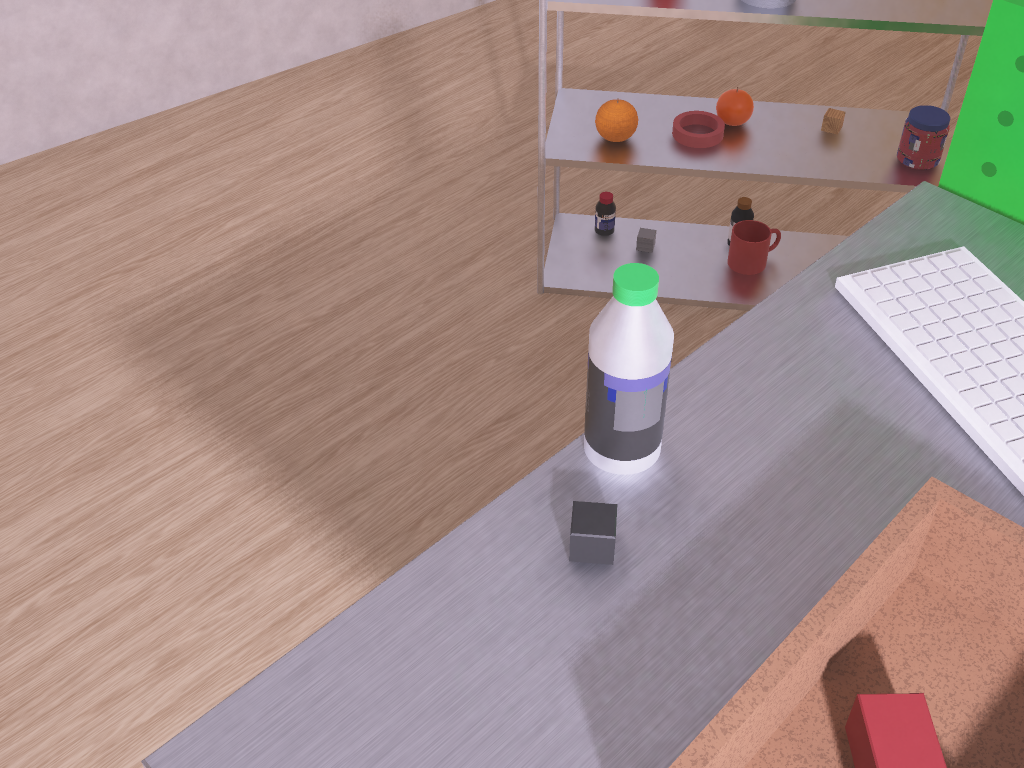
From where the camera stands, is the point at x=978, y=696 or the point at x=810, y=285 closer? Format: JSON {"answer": "point at x=978, y=696"}
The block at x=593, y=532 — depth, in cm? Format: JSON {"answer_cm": 75.8}
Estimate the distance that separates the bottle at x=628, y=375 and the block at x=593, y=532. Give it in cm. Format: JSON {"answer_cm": 10.8}
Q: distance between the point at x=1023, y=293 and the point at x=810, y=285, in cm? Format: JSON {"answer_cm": 18.3}
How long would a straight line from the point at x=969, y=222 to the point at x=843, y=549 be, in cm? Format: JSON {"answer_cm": 43.2}
